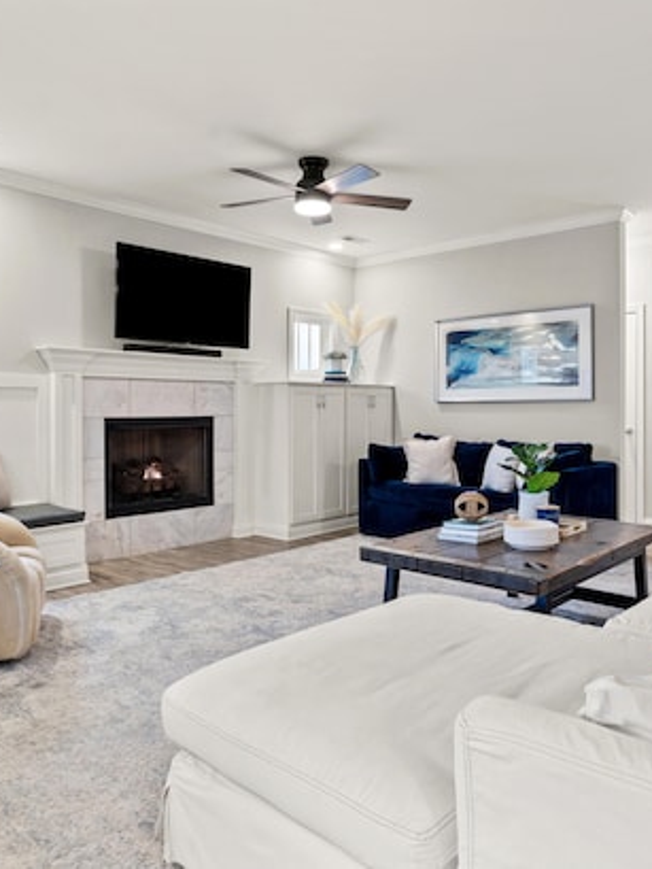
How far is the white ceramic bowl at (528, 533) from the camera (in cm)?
327.7
